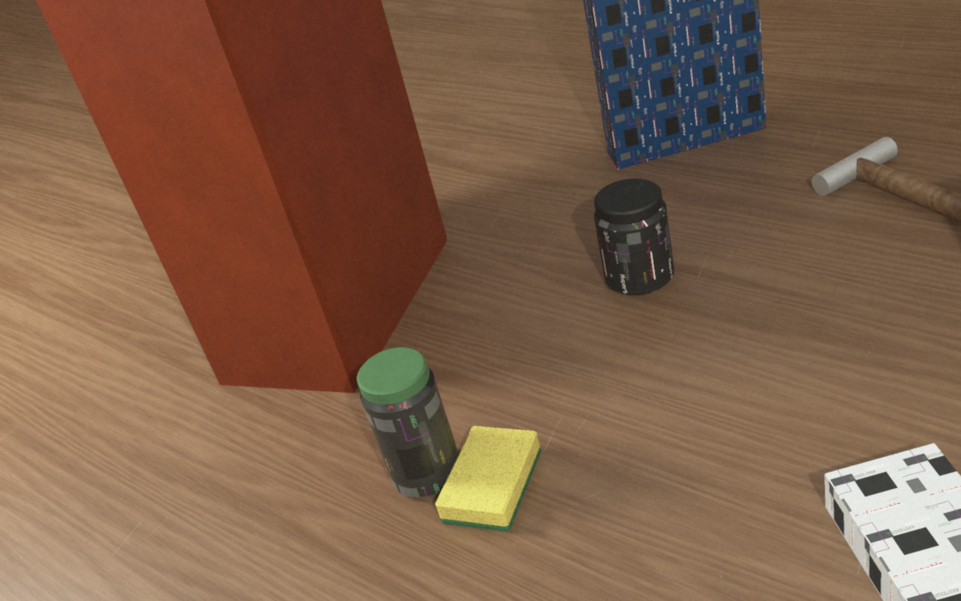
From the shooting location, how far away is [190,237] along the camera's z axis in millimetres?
1001

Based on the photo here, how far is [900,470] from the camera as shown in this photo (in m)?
0.781

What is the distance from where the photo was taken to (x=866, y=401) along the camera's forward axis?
902mm

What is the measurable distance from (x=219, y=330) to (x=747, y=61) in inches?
28.48

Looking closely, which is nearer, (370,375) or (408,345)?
(370,375)

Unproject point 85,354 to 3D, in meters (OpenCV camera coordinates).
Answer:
(-0.483, 0.067, 1.244)

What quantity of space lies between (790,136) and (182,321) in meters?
0.805

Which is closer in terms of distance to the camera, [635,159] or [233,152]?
[233,152]

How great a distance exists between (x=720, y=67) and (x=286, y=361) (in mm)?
650

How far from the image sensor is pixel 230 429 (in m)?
1.065

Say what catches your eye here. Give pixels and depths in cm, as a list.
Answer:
- jar (408,421): 86.5 cm

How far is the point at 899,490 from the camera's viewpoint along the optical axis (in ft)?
2.513

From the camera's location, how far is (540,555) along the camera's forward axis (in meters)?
0.841

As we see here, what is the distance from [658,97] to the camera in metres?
1.280

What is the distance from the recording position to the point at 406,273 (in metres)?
1.172

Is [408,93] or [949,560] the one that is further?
[408,93]

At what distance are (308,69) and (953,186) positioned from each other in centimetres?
71.9

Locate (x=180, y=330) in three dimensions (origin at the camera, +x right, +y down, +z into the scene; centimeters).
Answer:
(-36.7, 3.6, 124.3)
